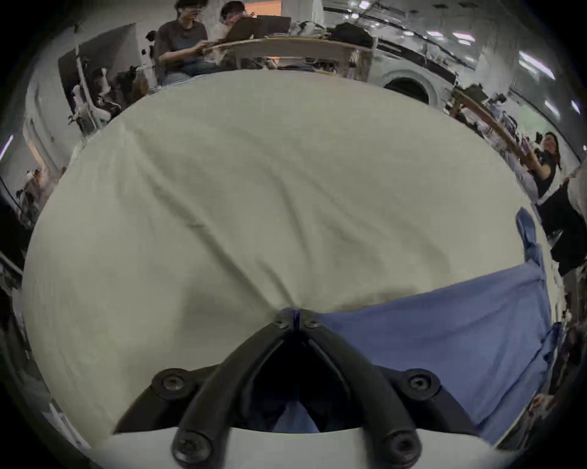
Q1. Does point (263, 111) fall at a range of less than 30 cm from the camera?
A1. yes

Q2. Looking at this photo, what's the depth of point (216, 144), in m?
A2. Somewhere near 0.162 m.

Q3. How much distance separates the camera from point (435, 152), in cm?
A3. That's 20.4 cm.

